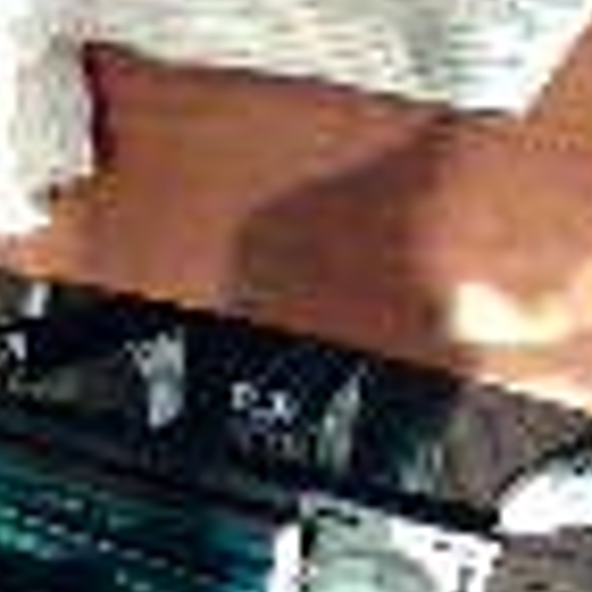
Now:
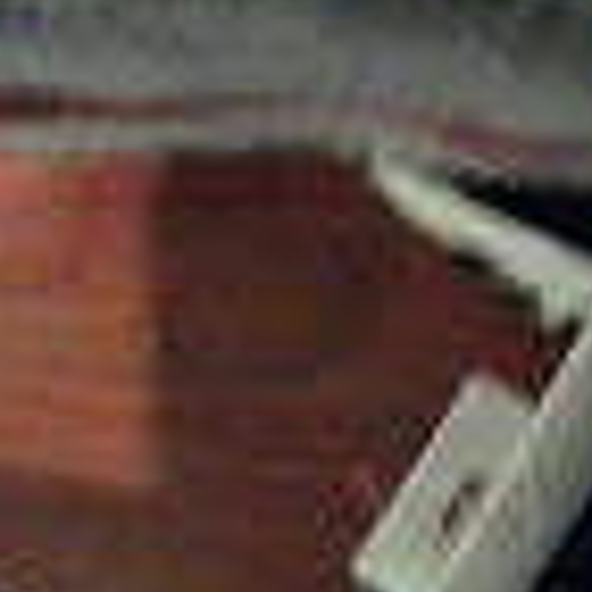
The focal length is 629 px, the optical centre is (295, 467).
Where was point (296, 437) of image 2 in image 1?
[317, 190]
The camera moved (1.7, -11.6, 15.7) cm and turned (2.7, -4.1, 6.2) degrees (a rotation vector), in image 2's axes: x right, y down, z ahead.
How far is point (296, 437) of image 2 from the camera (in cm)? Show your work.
Match in image 1: (317, 190)
Lens distortion: too large to triangulate
Depth ≈ 13.9 cm
